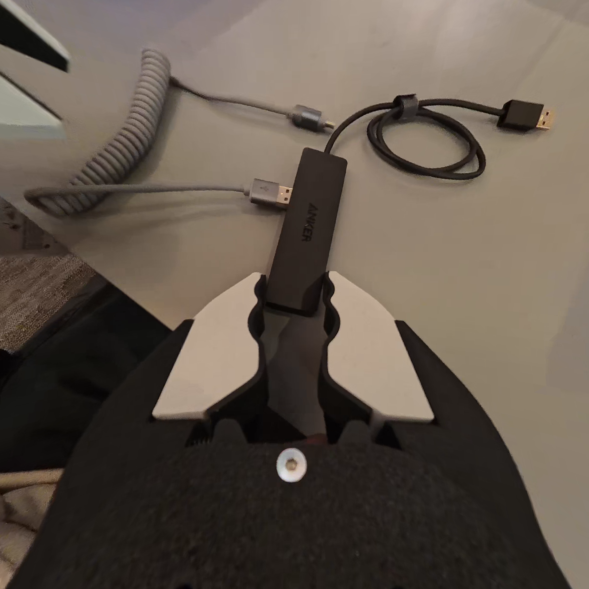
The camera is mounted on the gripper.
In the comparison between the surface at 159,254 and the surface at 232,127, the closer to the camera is the surface at 159,254.
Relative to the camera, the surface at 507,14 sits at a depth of 23 cm.
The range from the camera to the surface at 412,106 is 17 cm.
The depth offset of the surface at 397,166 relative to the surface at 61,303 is -69 cm.
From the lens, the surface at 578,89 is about 21 cm away.
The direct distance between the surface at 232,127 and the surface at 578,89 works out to 29 cm.
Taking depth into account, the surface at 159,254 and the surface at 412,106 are 20 cm apart.
